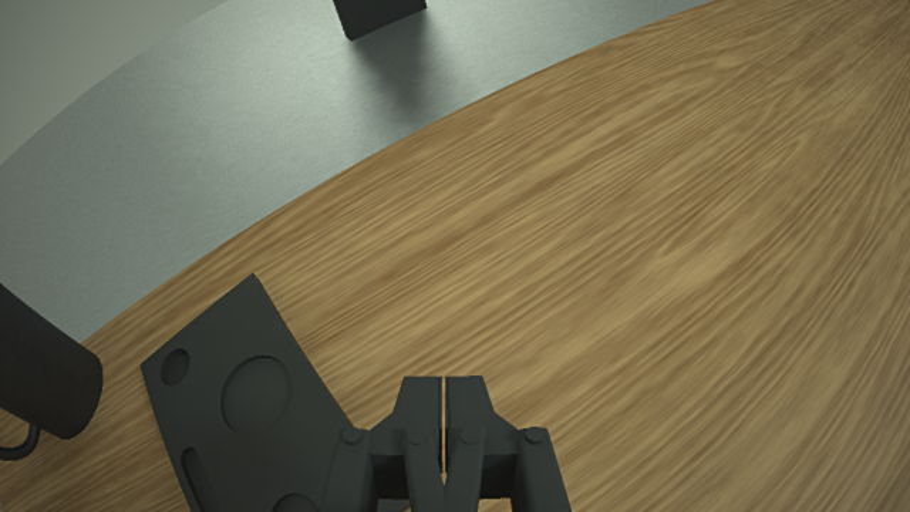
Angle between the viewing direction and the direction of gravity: 38°
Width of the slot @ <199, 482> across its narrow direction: 1.4 cm
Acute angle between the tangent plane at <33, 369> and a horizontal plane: 90°
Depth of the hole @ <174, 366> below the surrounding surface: 0.8 cm
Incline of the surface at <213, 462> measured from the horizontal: 0°
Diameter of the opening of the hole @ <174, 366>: 2.7 cm
